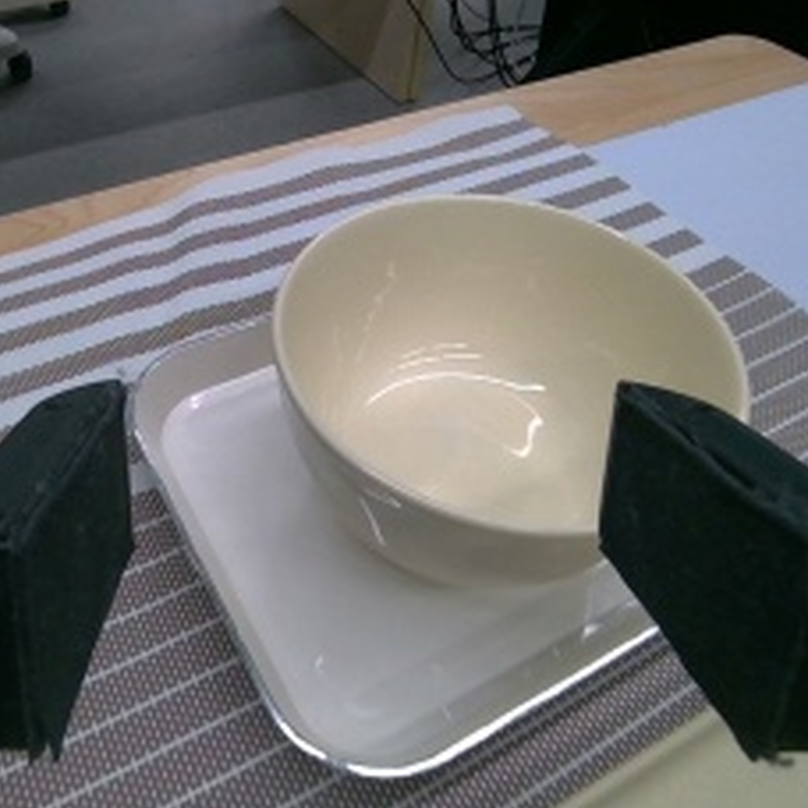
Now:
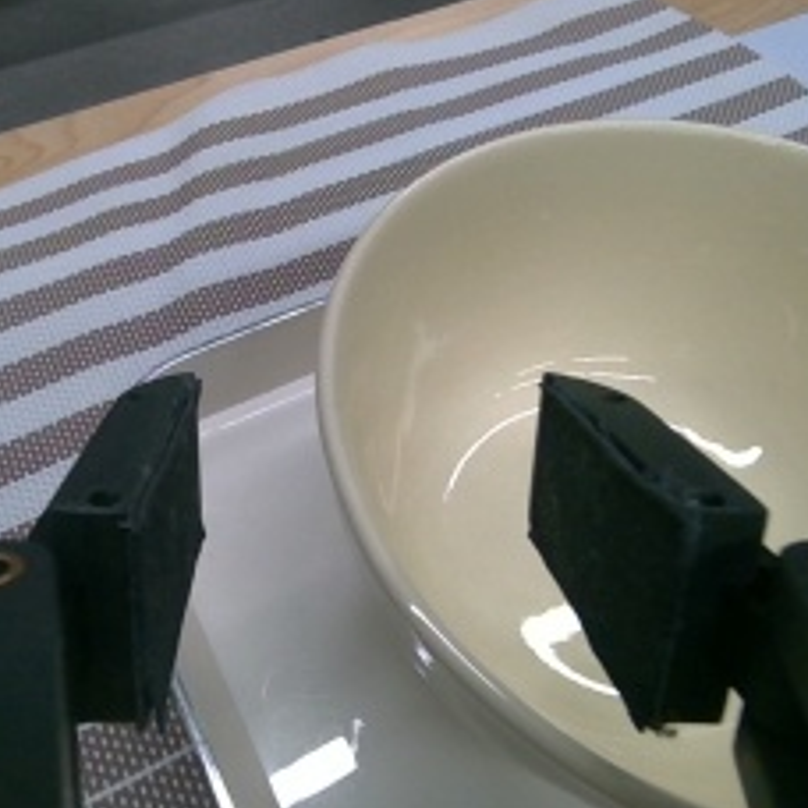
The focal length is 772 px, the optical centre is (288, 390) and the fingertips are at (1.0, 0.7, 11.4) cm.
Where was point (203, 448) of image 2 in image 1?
[181, 425]
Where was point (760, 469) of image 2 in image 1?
[561, 434]
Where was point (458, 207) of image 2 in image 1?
[359, 244]
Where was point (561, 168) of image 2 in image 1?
[422, 222]
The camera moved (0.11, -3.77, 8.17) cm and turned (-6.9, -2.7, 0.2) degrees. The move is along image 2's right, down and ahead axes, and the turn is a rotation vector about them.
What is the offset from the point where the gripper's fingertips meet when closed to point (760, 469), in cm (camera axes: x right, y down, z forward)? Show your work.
In image 1: (561, 434)
Lens distortion: small
Corrected for the turn = (561, 434) rotated by (6.9, 2.7, -0.2) degrees = (603, 340)
Disparity in x = 603 - 760 = -157 px
Pixels from centre = 603 - 288 = 315 px
Depth = (focal length * move right - pixels from centre * move ahead) / disparity = (772 * 0.11 - 315 * 8.17) / (-157) = (84.92 - 2573.55) / (-157) = -2488.63 / (-157) = 15.9 cm
Right of the camera = (x - centre x) * depth / focal length = (760 - 288) * 15.9 / 772 = 9.7 cm
Down from the camera = (y - centre y) * depth / focal length = (469 - 390) * 15.9 / 772 = 1.6 cm
Offset = (right, down, depth) - fingertips = (9.7, 1.6, 15.9) - (1.0, 0.7, 11.4) = (8.7, 0.9, 4.5) cm
Would the fingertips close on that exact spot? no
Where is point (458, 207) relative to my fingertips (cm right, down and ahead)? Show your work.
In image 1: (359, 244)
Lens distortion: small
Corrected for the turn = (359, 244) rotated by (6.9, 2.7, -0.2) degrees = (398, 144)
Disparity in y = 144 - 207 = -63 px
Pixels from centre = 144 - 390 = -246 px
Depth = (focal length * move down - pixels from centre * move ahead) / disparity = (772 * (-3.77) - (-246) * 8.17) / (-63) = (-2910.44 - (-2009.82)) / (-63) = -900.62 / (-63) = 14.3 cm
Right of the camera = (x - centre x) * depth / focal length = (458 - 288) * 14.3 / 772 = 3.1 cm
Down from the camera = (y - centre y) * depth / focal length = (207 - 390) * 14.3 / 772 = -3.4 cm
Offset = (right, down, depth) - fingertips = (3.1, -3.4, 14.3) - (1.0, 0.7, 11.4) = (2.1, -4.1, 2.9) cm
Would the fingertips close on that exact spot? no
